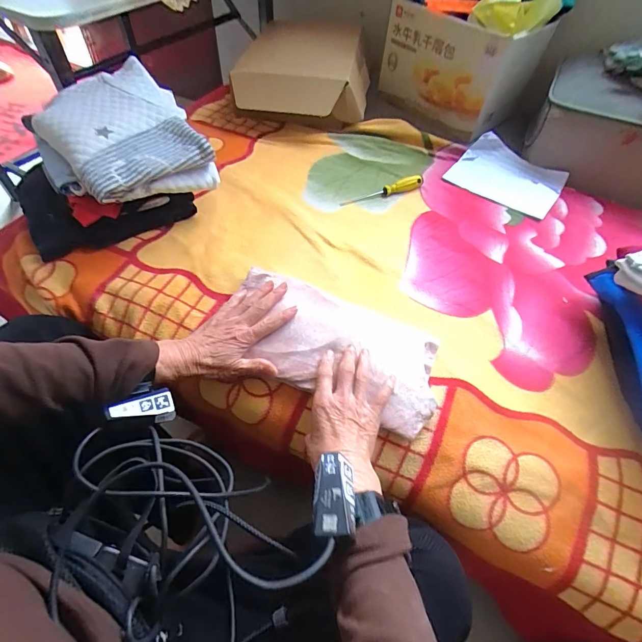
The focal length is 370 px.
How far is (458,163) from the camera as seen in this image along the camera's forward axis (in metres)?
0.795

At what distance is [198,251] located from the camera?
0.622 m

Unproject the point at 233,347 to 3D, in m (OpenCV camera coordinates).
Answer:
(-0.114, 0.035, 0.483)

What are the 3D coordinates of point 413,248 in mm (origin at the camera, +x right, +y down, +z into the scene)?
(163, -127, 655)

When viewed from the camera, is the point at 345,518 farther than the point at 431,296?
No

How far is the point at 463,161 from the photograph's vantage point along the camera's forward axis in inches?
31.52

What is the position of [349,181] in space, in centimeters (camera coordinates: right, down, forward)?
(5.8, -28.1, 75.3)

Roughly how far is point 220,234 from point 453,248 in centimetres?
40.7

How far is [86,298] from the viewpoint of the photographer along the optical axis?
1.861 feet

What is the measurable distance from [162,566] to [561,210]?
85.9cm

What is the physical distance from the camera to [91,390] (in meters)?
0.388

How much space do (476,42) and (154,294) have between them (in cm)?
78.6

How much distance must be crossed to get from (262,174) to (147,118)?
222 millimetres

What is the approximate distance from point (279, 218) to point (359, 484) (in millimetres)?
490

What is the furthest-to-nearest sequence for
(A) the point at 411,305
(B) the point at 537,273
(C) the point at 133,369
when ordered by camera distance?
(B) the point at 537,273, (A) the point at 411,305, (C) the point at 133,369

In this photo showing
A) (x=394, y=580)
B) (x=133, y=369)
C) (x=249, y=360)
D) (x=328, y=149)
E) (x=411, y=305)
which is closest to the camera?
(x=394, y=580)

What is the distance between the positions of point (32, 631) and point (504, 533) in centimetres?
43.3

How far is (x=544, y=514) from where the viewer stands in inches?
16.71

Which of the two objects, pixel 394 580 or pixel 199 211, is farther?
pixel 199 211

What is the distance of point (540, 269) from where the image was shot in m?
0.649

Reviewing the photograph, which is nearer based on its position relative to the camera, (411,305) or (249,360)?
(249,360)

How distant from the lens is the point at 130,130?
59.6 cm

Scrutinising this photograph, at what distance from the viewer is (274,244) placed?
63.5cm
